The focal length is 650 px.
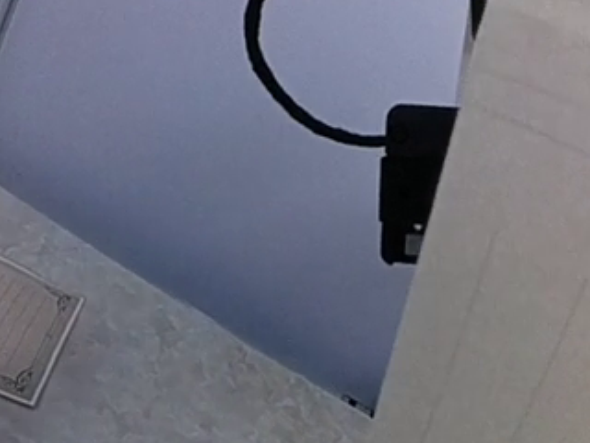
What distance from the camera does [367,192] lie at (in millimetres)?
733

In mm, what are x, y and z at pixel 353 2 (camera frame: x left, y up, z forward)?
(-61, 241, 691)

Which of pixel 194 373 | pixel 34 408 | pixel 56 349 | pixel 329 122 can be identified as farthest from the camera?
pixel 329 122

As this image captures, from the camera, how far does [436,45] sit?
0.679m

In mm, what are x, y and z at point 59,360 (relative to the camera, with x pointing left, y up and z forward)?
(208, -118, 539)

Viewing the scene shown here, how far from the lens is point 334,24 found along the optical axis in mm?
700

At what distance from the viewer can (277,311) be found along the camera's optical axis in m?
0.790

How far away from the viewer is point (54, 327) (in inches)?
22.58

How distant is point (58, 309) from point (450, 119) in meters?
0.482

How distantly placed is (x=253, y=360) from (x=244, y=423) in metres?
0.111

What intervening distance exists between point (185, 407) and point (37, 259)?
0.236m

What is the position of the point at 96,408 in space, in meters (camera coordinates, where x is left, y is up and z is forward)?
(0.166, -0.152, 0.509)

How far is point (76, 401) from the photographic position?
506mm

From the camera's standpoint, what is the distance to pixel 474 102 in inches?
3.40

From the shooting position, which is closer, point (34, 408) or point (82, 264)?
point (34, 408)

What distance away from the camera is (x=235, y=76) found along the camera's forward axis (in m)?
0.741

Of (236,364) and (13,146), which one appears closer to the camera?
(236,364)

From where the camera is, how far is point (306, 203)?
0.752 meters

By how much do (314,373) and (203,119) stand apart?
13.27 inches

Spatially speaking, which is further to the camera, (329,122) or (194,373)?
(329,122)

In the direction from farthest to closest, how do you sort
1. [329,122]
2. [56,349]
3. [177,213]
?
[177,213] > [329,122] > [56,349]

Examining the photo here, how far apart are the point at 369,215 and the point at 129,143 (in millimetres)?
307

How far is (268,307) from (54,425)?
36.1cm
